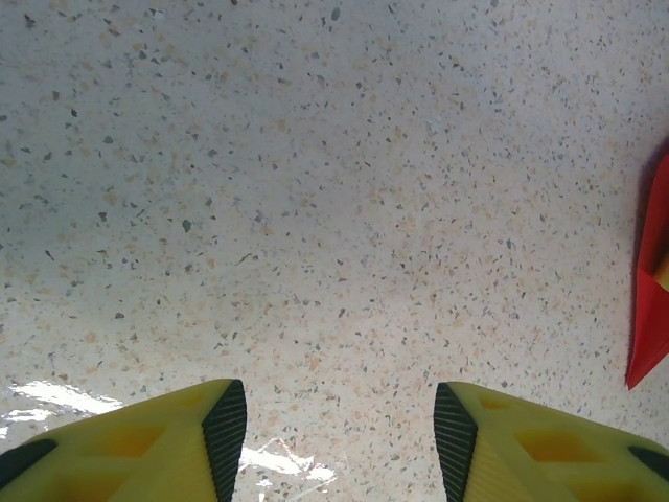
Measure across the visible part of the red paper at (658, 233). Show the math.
Physical span: about 13.3 cm
Opposite edges: (646, 374), (666, 157)
Span in the image = sqrt((666 - 646)^2 + (374 - 157)^2) = 218 px
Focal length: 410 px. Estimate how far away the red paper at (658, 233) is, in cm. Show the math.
Distance from the camera = focal length * physical span / span in the image = 410 * 13.3 / 218 = 25.0 cm
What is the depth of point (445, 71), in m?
0.19
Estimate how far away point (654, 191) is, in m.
0.24
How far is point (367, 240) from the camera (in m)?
0.18
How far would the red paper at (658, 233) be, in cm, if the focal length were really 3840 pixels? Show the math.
Distance from the camera = focal length * physical span / span in the image = 3840 * 13.3 / 218 = 234.3 cm
